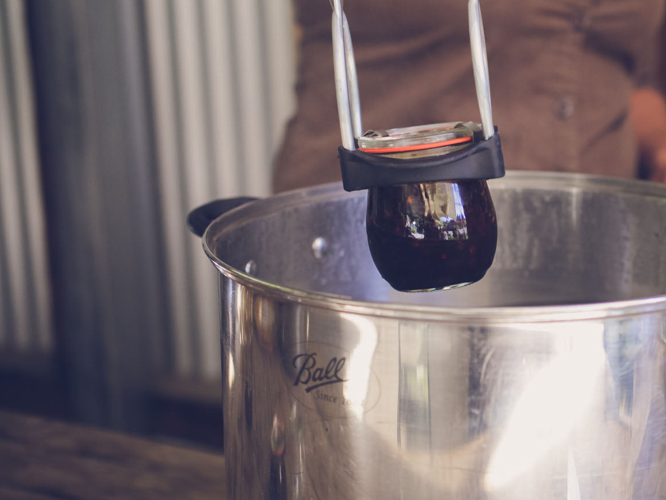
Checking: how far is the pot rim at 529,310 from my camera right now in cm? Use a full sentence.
The distance between the camera and the pot rim at 529,310 comes out to 67 cm.

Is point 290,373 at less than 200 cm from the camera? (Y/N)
Y

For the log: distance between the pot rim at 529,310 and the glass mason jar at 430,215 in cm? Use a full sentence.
The pot rim at 529,310 and the glass mason jar at 430,215 are 12 cm apart.

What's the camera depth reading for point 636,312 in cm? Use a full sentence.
The distance from the camera to point 636,312 is 68 cm.

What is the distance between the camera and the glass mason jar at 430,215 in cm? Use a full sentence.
The glass mason jar at 430,215 lies at roughly 77 cm from the camera.

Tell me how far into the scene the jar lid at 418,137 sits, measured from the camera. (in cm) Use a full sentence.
The distance between the lens and the jar lid at 418,137 is 74 cm.

